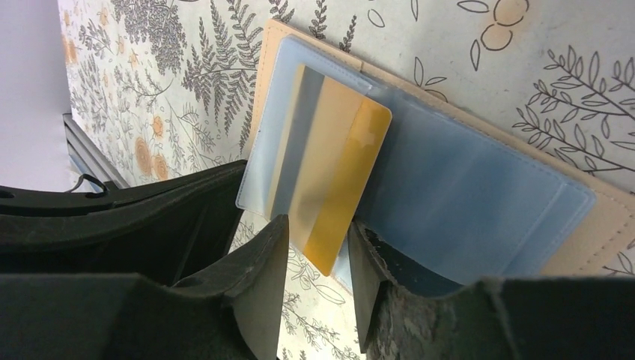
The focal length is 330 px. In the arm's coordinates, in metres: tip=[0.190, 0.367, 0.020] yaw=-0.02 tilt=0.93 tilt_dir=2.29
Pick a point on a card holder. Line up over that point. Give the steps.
Card holder: at (475, 209)
Where the gripper would land: (323, 221)
Error right in the image ≈ 0.063 m
Error up in the image ≈ 0.018 m
Image right, in the arm's axes = (cos(yaw), sin(yaw)) = (cos(-0.02), sin(-0.02)) = (1.000, -0.020)
Image up, in the arm's axes = (-sin(yaw), cos(yaw)) = (0.020, 1.000)
Move = error right × image right + error up × image up = 0.063 × (1.000, -0.020) + 0.018 × (0.020, 1.000) = (0.063, 0.017) m
Target = tip + move = (0.190, 0.367) + (0.063, 0.017) = (0.253, 0.384) m
Length of the move = √(0.063² + 0.017²) = 0.065 m
Lined up already (within 0.02 m)? 0.065 ≥ 0.02, so no
